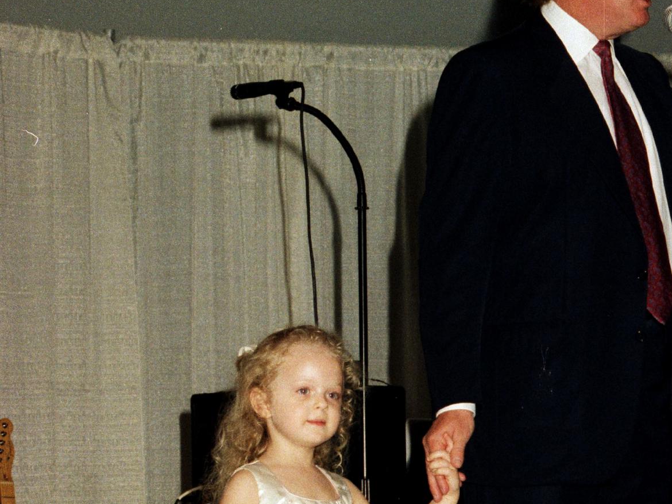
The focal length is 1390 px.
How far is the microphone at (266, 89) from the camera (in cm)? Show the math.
Edges: (230, 91), (302, 87)
Real span parallel to the image plane ≈ 15.8 cm
Span in pixels = √((302 - 230)² + (91 - 87)²) = 72 px
Distance from the camera = focal length · real span / span in pixels = 1390 · 15.8 / 72 = 305.0 cm
